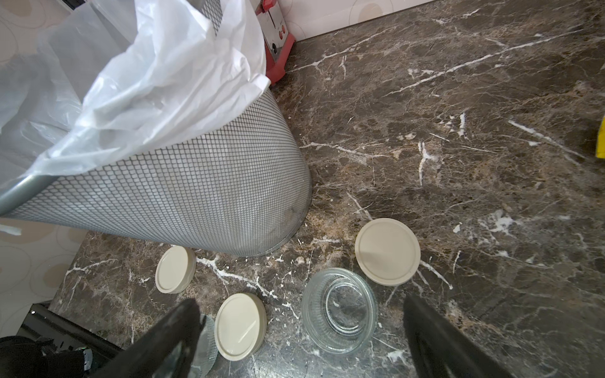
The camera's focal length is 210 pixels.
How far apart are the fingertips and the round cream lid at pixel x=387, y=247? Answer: It's 212 mm.
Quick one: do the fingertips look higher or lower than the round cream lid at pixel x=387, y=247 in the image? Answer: The fingertips are lower in the image.
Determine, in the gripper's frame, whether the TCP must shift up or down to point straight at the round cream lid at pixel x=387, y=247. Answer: Go down.
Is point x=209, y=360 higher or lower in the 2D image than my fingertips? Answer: In the 2D image, point x=209, y=360 appears lower than the fingertips.
